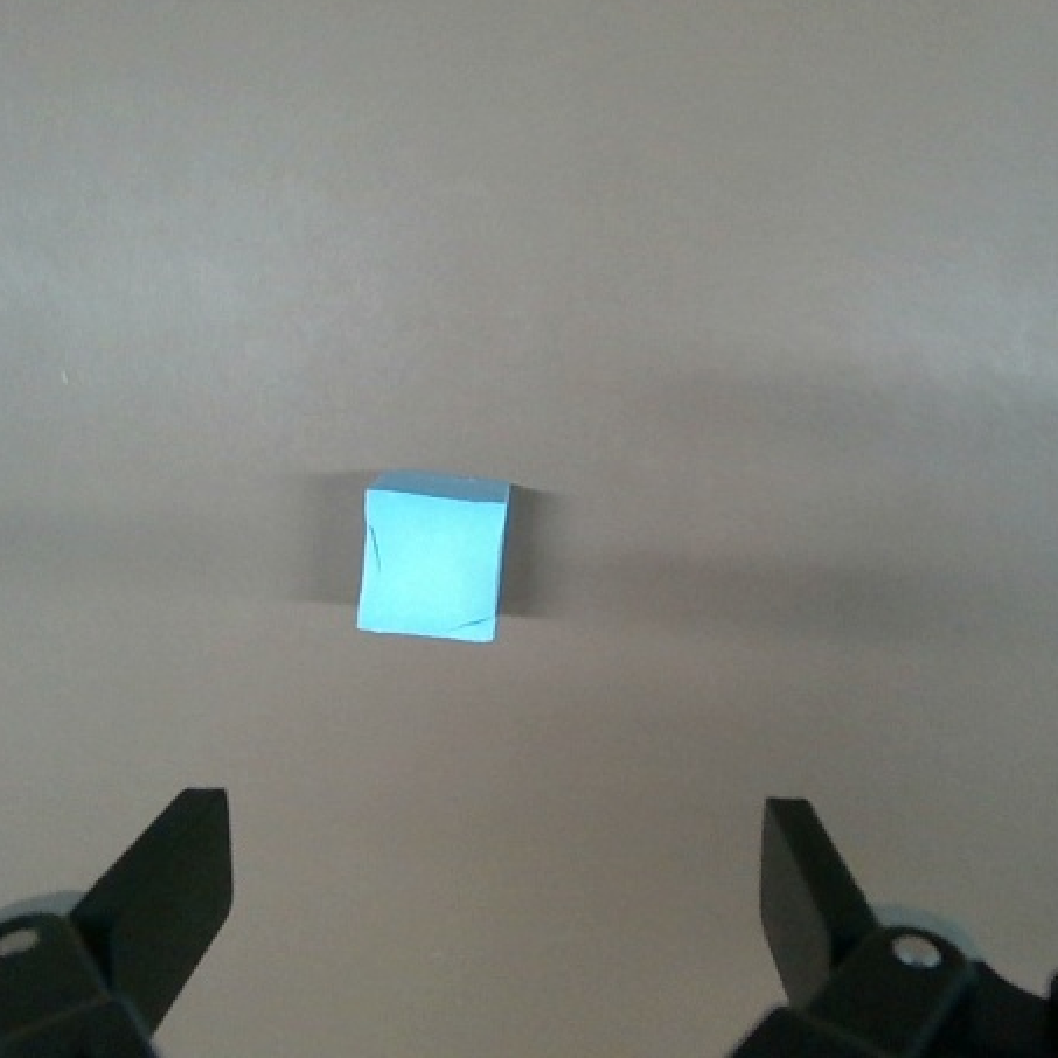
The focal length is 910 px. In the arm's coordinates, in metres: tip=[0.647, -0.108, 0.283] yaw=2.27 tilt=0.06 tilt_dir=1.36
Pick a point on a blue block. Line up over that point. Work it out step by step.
Blue block: at (433, 564)
Where the gripper would land: (512, 559)
Error right in the image ≈ -0.032 m
Error up in the image ≈ 0.010 m
Image right, in the arm's axes = (cos(yaw), sin(yaw)) = (cos(2.27), sin(2.27)) = (-0.644, 0.765)
Image up, in the arm's axes = (-sin(yaw), cos(yaw)) = (-0.765, -0.644)
Move = error right × image right + error up × image up = -0.032 × (-0.644, 0.765) + 0.010 × (-0.765, -0.644) = (0.013, -0.031) m
Goal = tip + move = (0.647, -0.108) + (0.013, -0.031) = (0.660, -0.139) m
Distance to move = √(0.013² + (-0.031)²) = 0.034 m
Lined up before the move (within 0.02 m)? 0.034 ≥ 0.02, so no
